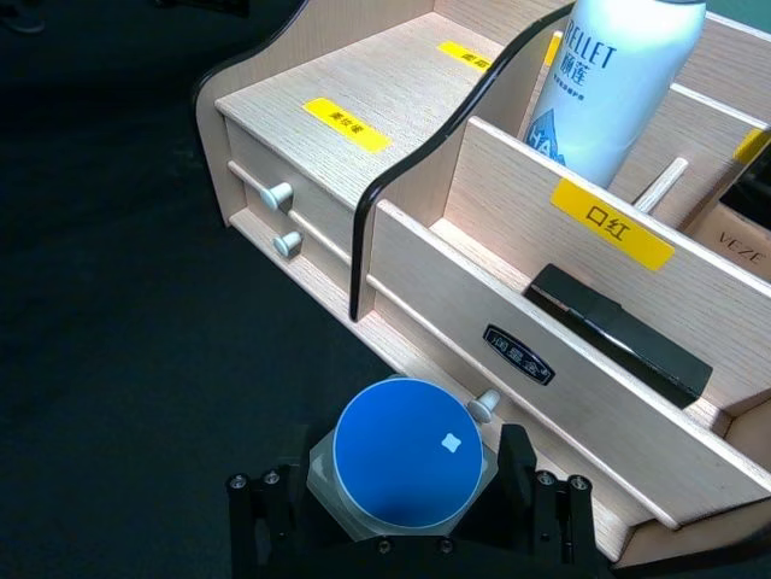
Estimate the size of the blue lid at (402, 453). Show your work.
Actual span ~ 5.2 cm
Endpoints: (334, 453), (482, 453)
Span in the image = 482 - 334 = 148 px
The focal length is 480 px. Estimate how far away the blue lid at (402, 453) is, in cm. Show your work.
Distance from the camera = focal length * actual span / span in the image = 480 * 5.2 / 148 = 16.9 cm
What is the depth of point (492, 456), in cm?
19.3
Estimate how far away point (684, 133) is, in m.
0.202
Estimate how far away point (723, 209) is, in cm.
18.2
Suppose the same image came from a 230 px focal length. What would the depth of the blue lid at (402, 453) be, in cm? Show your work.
Distance from the camera = focal length * actual span / span in the image = 230 * 5.2 / 148 = 8.1 cm
